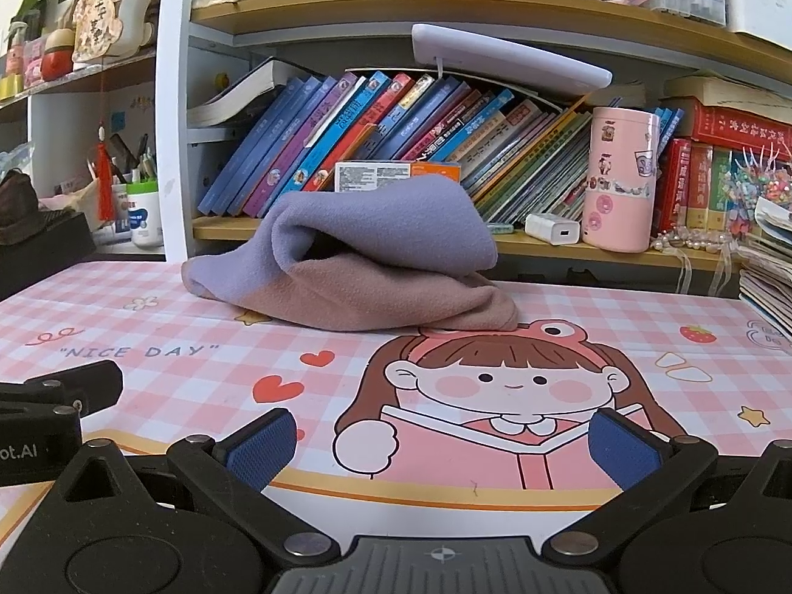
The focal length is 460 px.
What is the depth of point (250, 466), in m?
0.097
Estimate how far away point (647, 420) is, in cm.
25.6
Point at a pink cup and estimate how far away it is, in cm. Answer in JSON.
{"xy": [621, 179], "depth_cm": 46.1}
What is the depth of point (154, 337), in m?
0.329
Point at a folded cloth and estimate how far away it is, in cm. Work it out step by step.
Position in the image: (358, 258)
Opposite edges: (349, 192), (350, 331)
Size in the image = sqrt((350 - 349)^2 + (331 - 192)^2) = 139 px
Actual size ≈ 10.7 cm
Depth = focal length * actual size / size in the image = 460 * 10.7 / 139 = 35.4 cm
